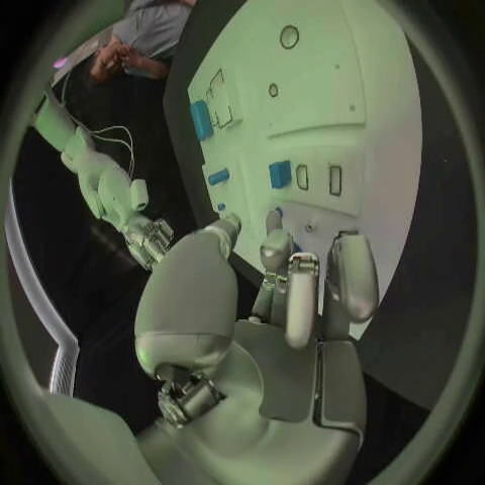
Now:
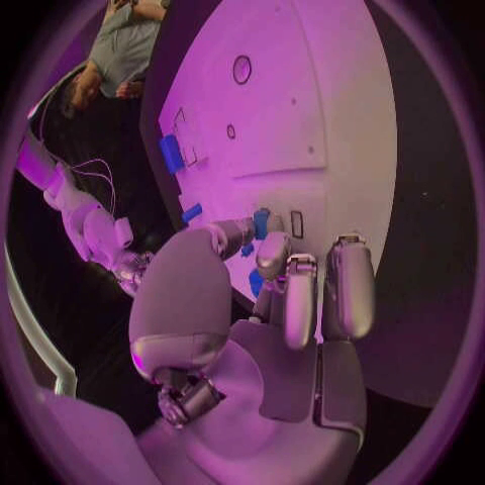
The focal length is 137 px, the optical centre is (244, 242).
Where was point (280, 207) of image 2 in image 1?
[318, 163]
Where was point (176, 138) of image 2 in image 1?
[206, 104]
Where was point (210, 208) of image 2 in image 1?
[238, 173]
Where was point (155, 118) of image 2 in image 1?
[184, 88]
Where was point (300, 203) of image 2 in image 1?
[340, 158]
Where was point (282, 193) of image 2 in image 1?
[322, 148]
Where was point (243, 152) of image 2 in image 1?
[284, 108]
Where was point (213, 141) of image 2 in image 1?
[251, 102]
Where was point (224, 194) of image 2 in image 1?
[257, 155]
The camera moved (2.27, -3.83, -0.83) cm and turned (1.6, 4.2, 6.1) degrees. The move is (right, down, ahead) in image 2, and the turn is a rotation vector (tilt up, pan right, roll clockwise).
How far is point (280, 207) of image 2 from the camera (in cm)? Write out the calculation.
Match in image 1: (318, 163)
Lens distortion: too large to triangulate
Depth by eye ≈ 12.7 cm
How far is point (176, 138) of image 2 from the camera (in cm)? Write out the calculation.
Match in image 1: (206, 104)
Lens distortion: too large to triangulate
Depth by eye ≈ 20.8 cm
